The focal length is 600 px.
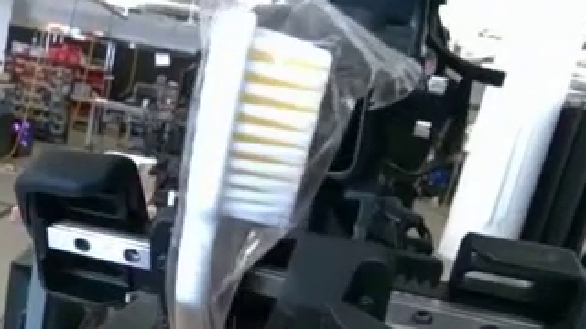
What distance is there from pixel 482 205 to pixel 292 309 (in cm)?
537.2

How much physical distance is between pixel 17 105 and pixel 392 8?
221.96 inches

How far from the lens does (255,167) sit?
4.26 inches

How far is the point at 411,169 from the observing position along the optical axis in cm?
22.9

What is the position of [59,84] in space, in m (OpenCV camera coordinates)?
(-2.118, -0.734, 5.225)

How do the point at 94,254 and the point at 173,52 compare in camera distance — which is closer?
the point at 94,254

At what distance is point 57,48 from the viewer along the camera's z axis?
5.200 meters

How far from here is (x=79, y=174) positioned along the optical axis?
7.83 inches

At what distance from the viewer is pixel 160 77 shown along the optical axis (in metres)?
5.218

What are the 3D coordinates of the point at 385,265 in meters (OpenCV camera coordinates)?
(0.026, 0.030, 0.177)

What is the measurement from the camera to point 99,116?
204.51 inches

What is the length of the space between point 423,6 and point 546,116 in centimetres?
532.3

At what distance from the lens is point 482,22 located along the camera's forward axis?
525.9 cm

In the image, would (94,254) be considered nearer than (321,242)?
No

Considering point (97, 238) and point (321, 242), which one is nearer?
point (321, 242)

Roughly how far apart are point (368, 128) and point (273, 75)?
10.3 cm

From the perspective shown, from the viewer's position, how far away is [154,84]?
17.094 ft
